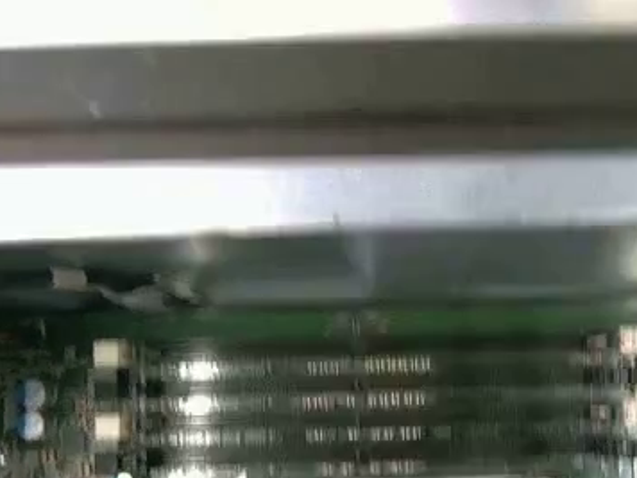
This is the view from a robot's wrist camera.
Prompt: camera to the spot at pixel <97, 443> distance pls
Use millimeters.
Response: 195 mm

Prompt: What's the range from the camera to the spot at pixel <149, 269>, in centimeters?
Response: 18.8 cm

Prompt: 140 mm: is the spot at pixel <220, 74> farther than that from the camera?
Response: nope

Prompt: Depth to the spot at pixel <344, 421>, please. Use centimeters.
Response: 20.6 cm

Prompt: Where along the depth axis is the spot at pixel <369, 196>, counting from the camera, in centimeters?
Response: 6.7 cm

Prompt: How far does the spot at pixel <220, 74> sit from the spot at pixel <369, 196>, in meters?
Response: 0.018 m

